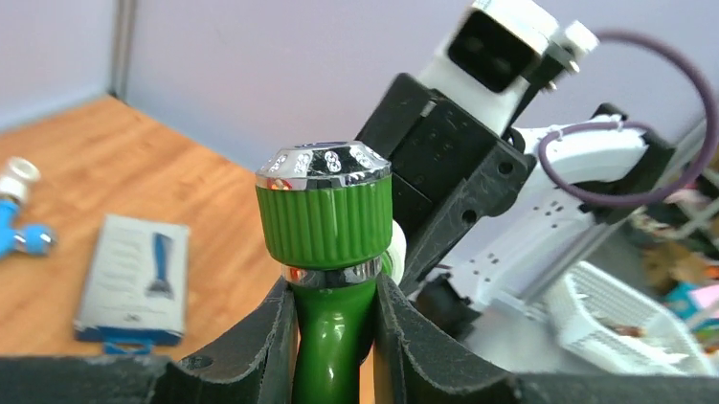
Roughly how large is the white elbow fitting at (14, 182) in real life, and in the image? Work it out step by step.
Actual size ≈ 5.6 cm
Opposite edges: (7, 196), (27, 161)
Size in pixels = √((27 − 7)² + (196 − 161)²) = 40 px
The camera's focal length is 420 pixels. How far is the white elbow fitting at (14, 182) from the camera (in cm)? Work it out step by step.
Distance from the camera = focal length × actual size ÷ size in pixels = 420 × 5.6 ÷ 40 = 58.8 cm
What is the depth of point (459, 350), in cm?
8.5
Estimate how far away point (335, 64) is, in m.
0.772
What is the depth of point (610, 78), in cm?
67.8
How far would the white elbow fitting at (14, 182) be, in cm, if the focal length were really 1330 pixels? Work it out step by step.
Distance from the camera = focal length × actual size ÷ size in pixels = 1330 × 5.6 ÷ 40 = 186.2 cm
